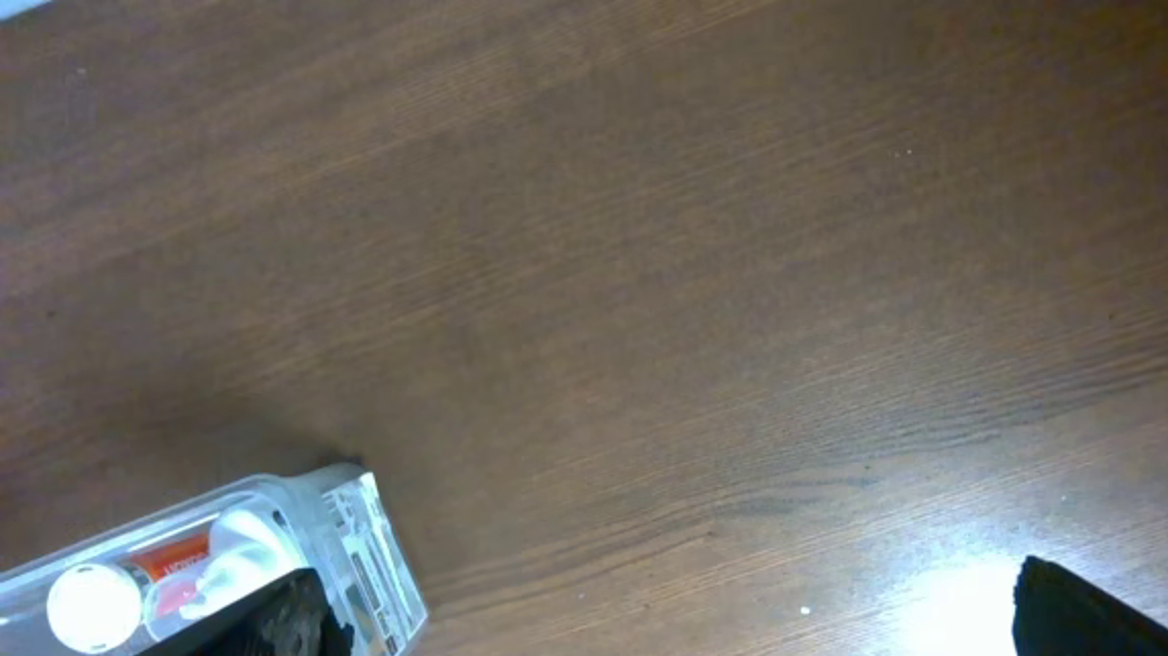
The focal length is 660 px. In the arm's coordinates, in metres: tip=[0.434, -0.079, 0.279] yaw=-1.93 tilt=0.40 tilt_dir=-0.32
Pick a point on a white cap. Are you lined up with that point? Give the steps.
White cap: pixel (92, 604)
Going straight down, the gripper lands at: (656, 410)
Error right in the picture ≈ -0.213 m
Error up in the picture ≈ -0.063 m
Picture right, in the arm's axes = (cos(yaw), sin(yaw)) = (cos(-1.93), sin(-1.93)) = (-0.352, -0.936)
Picture up, in the arm's axes = (-sin(yaw), cos(yaw)) = (0.936, -0.352)
Move = error right * picture right + error up * picture up = -0.213 * (-0.352, -0.936) + (-0.063) * (0.936, -0.352) = (0.016, 0.222) m
Target = tip + move = (0.434, -0.079) + (0.016, 0.222) = (0.450, 0.143) m
Length of the move = sqrt(0.016^2 + 0.222^2) = 0.223 m
Lined up (within 0.02 m)? 0.223 >= 0.02, so no
